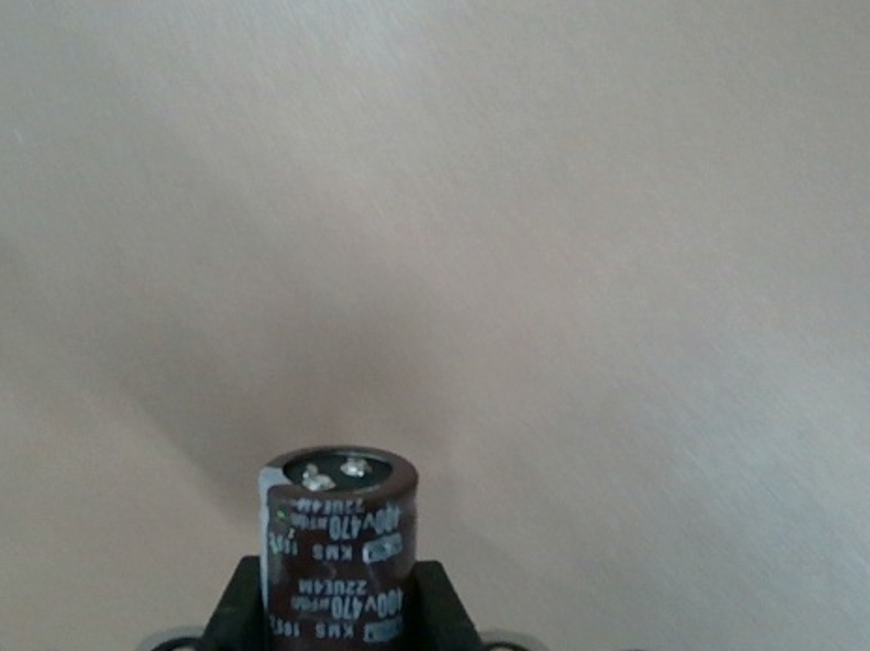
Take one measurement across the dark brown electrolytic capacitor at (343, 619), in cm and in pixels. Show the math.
Physical span ~ 2.5 cm
Endpoints: (266, 619), (405, 619)
Apparent span = 405 - 266 = 139 px
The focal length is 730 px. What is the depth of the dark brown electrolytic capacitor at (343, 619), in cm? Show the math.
Depth = focal length * physical span / apparent span = 730 * 2.5 / 139 = 13.1 cm
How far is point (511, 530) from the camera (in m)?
0.203
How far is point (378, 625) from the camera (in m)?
0.128
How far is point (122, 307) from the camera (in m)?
0.199
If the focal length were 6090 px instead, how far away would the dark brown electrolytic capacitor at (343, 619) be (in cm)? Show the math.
Depth = focal length * physical span / apparent span = 6090 * 2.5 / 139 = 109.5 cm
